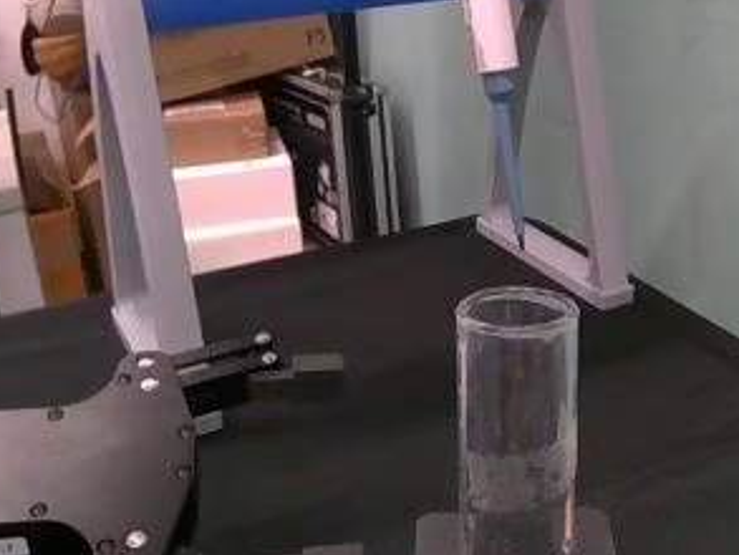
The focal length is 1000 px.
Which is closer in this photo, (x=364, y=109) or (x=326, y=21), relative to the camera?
(x=364, y=109)

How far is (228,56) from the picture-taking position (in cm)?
177.4

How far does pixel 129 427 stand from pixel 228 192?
139.8cm

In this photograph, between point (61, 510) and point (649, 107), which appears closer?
point (61, 510)

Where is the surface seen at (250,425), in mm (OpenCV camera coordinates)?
(-64, 79, 557)

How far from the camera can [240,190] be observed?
1.709 m

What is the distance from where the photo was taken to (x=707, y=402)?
53.2cm

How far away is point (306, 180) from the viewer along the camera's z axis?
1822mm

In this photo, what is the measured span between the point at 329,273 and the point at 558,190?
62.2 centimetres

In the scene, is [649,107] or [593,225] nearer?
[593,225]

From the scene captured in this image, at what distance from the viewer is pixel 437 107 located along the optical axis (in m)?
1.583

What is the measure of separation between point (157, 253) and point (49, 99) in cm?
193.5

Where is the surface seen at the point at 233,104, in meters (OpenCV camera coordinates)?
(-0.239, -0.305, 1.757)

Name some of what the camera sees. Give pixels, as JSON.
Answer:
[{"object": "test tube", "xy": [515, 445]}]

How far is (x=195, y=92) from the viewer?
1783mm

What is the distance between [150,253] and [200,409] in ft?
0.547

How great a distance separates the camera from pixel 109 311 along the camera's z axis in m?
0.694

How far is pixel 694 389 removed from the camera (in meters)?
0.544
